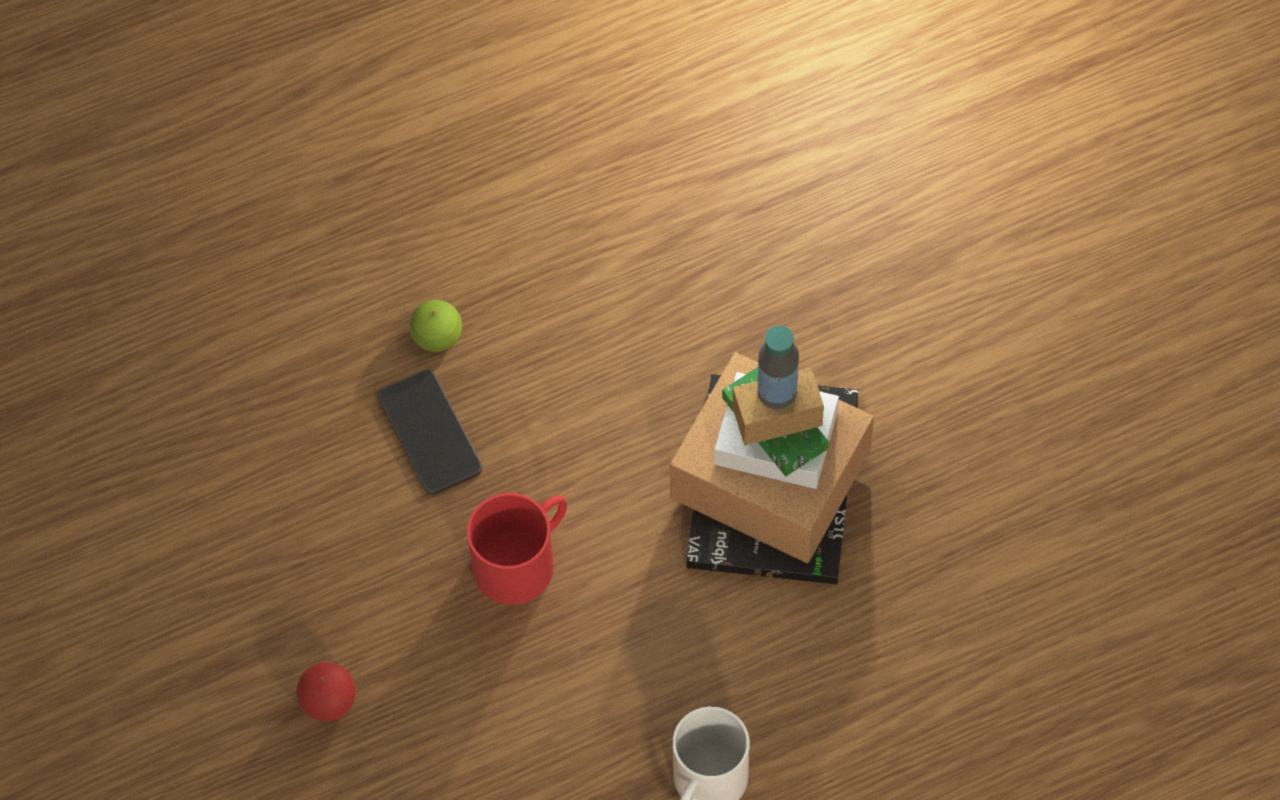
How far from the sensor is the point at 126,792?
3.68m

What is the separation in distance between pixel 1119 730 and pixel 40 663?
3.910 feet

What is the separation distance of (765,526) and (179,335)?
0.73 meters

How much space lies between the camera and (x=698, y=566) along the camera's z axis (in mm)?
3778

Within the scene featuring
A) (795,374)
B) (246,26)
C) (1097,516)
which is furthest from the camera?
(246,26)

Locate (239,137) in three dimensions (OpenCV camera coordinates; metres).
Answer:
(-0.479, -0.314, 4.046)

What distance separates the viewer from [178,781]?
145.07 inches

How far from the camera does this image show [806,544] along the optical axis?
372.1cm

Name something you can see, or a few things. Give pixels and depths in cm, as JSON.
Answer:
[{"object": "bottle", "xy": [778, 368], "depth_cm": 354.1}, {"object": "box", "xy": [777, 420], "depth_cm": 362.7}]

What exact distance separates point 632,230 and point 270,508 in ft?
1.78

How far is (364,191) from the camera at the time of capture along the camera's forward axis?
4010 millimetres

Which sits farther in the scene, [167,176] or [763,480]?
[167,176]

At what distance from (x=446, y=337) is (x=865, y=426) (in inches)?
19.71

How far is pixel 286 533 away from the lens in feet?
12.51

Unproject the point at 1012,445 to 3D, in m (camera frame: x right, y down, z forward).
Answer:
(0.424, 0.052, 3.848)

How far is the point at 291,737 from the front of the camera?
12.157 ft

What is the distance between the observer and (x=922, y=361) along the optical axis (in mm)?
3897

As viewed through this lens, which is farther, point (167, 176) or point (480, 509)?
point (167, 176)
